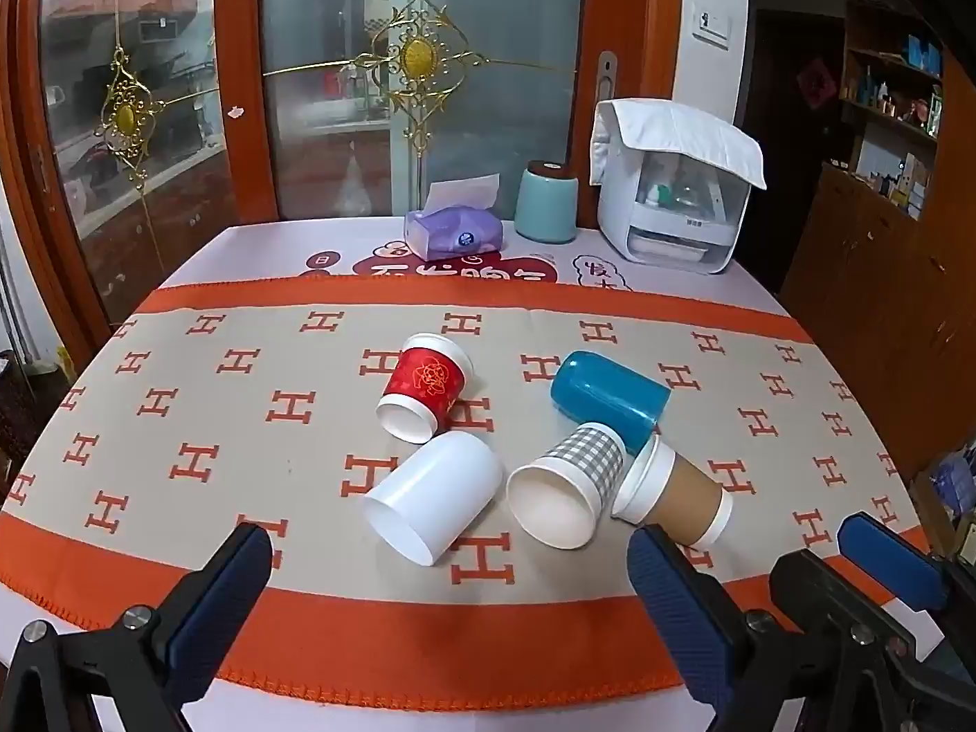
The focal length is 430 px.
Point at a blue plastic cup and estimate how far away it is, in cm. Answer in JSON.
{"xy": [590, 389], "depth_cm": 36.0}
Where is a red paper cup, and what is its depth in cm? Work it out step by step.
Position in the image: (432, 371)
Opposite edges: (399, 438), (449, 339)
Size in pixels = √((449 − 399)² + (438 − 339)²) = 111 px
Physical size ≈ 9.6 cm
Depth = focal length × physical size ÷ size in pixels = 430 × 9.6 ÷ 111 = 37.2 cm
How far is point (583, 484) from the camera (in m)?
0.265
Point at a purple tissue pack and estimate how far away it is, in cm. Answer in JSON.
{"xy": [448, 233], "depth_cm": 60.5}
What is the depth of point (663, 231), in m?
0.600
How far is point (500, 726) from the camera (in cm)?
21.0
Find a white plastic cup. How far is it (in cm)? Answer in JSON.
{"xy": [437, 492], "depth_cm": 27.8}
